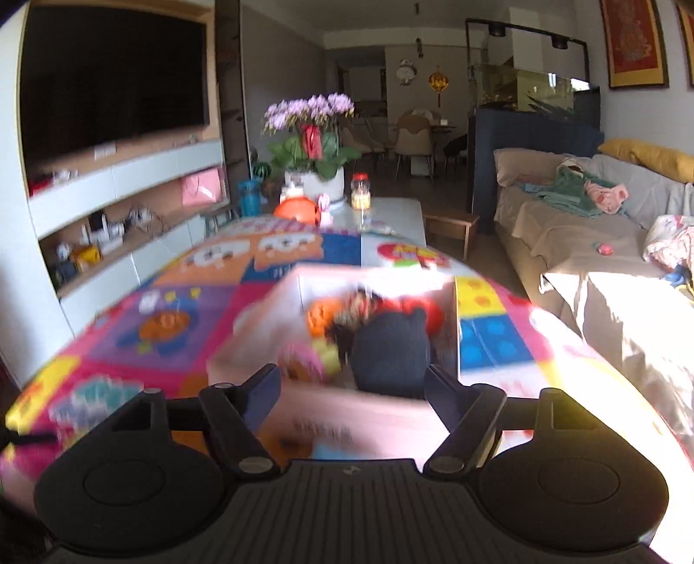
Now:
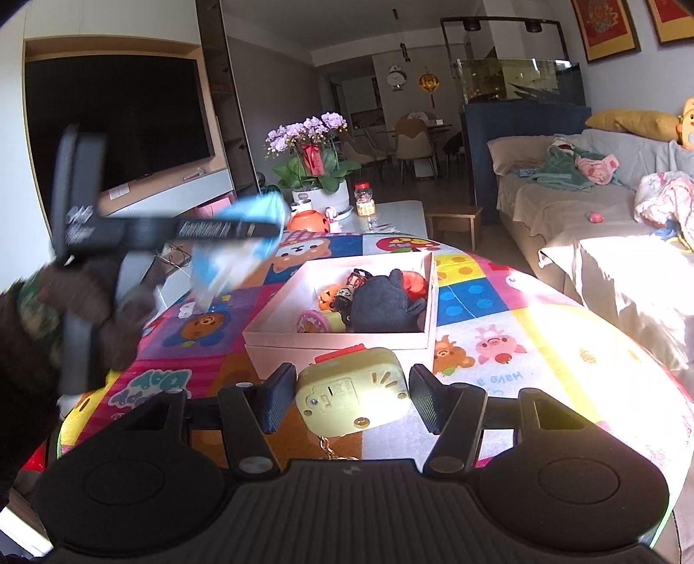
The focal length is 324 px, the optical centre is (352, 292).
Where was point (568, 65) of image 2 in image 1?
[588, 87]
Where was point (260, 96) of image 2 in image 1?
[265, 71]
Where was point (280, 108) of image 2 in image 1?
[283, 85]
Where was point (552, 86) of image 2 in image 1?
[568, 105]
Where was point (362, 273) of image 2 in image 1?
[368, 296]
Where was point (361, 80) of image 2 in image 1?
[369, 69]
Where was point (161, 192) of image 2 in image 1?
[148, 156]
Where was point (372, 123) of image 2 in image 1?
[374, 114]
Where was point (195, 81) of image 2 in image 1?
[201, 46]
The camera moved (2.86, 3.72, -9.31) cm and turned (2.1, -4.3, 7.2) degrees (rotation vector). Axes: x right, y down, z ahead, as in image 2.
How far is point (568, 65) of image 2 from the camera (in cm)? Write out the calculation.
Match in image 1: (588, 87)
Lens distortion: too large to triangulate
Depth ≈ 151.1 cm
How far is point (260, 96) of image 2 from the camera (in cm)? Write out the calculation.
Match in image 1: (265, 71)
Lens distortion: too large to triangulate
Depth ≈ 318.3 cm
